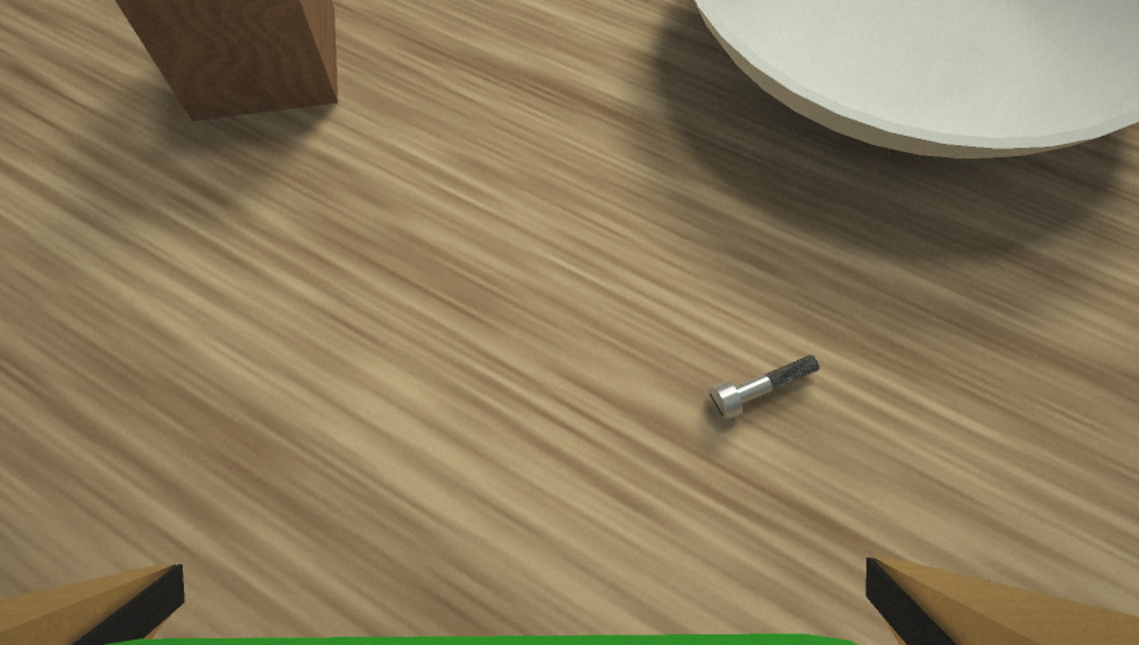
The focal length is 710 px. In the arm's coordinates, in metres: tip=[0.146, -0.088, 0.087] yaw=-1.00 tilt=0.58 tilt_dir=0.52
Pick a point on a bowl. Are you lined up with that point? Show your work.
Bowl: pixel (943, 69)
Going straight down, the gripper lands at: (528, 597)
Offset right in the image ≈ 0.111 m
Offset up in the image ≈ 0.134 m
Image right, in the arm's axes = (cos(yaw), sin(yaw)) = (cos(-1.00), sin(-1.00)) = (0.540, -0.841)
Image up, in the arm's axes = (-sin(yaw), cos(yaw)) = (0.841, 0.540)
Move = offset right · image right + offset up · image up = 0.111 · (0.540, -0.841) + 0.134 · (0.841, 0.540) = (0.173, -0.021) m
Target = tip + move = (0.146, -0.088) + (0.173, -0.021) = (0.319, -0.109) m
Length of the move = √(0.173² + (-0.021)²) = 0.174 m
Lined up (within 0.02 m)? 0.174 ≥ 0.02, so no
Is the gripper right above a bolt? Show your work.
Bolt: pixel (755, 387)
Going straight down, the gripper lands at: (528, 597)
Offset right in the image ≈ 0.047 m
Offset up in the image ≈ 0.040 m
Image right, in the arm's axes = (cos(yaw), sin(yaw)) = (cos(-1.00), sin(-1.00)) = (0.540, -0.841)
Image up, in the arm's axes = (-sin(yaw), cos(yaw)) = (0.841, 0.540)
Move = offset right · image right + offset up · image up = 0.047 · (0.540, -0.841) + 0.040 · (0.841, 0.540) = (0.059, -0.018) m
Target = tip + move = (0.146, -0.088) + (0.059, -0.018) = (0.205, -0.106) m
Length of the move = √(0.059² + (-0.018)²) = 0.062 m
Lined up (within 0.02 m)? 0.062 ≥ 0.02, so no
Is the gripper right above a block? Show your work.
Block: pixel (241, 53)
Going straight down, the gripper lands at: (528, 597)
Offset right in the image ≈ -0.072 m
Offset up in the image ≈ 0.122 m
Image right, in the arm's axes = (cos(yaw), sin(yaw)) = (cos(-1.00), sin(-1.00)) = (0.540, -0.841)
Image up, in the arm's axes = (-sin(yaw), cos(yaw)) = (0.841, 0.540)
Move = offset right · image right + offset up · image up = -0.072 · (0.540, -0.841) + 0.122 · (0.841, 0.540) = (0.064, 0.126) m
Target = tip + move = (0.146, -0.088) + (0.064, 0.126) = (0.210, 0.038) m
Length of the move = √(0.064² + 0.126²) = 0.141 m
Lined up (within 0.02 m)? 0.141 ≥ 0.02, so no
